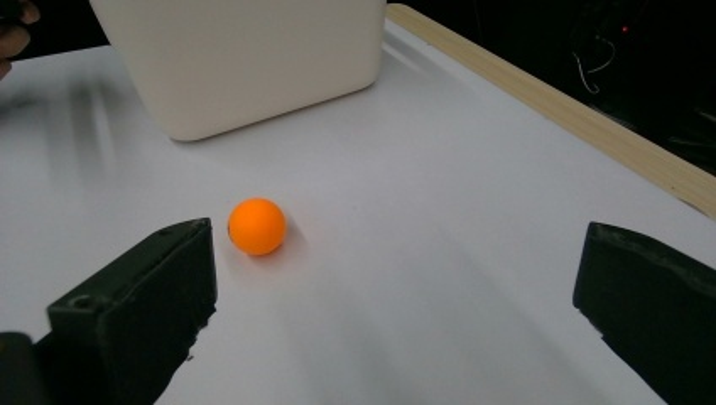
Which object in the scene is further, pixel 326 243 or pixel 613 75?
pixel 613 75

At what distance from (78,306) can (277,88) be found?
1.078ft

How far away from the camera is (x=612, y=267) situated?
0.241ft

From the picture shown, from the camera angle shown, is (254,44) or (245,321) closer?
(245,321)

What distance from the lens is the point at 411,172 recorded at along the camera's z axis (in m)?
0.327

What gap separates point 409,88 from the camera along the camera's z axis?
422 mm

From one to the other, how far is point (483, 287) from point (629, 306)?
0.608 feet

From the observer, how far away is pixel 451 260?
264 millimetres

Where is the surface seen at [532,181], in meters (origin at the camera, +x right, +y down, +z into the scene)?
(0.153, -0.018, 0.320)

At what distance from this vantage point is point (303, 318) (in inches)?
9.24

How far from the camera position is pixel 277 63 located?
13.10 inches

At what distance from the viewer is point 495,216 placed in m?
0.292

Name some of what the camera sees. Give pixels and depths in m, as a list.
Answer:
- ball (257,226): 0.245 m

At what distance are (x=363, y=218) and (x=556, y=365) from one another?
159mm

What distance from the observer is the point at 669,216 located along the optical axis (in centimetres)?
29.1

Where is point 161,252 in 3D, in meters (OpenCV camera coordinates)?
(-0.033, 0.008, 0.062)

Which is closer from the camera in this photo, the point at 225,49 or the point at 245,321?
the point at 245,321

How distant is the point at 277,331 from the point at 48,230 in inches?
8.15
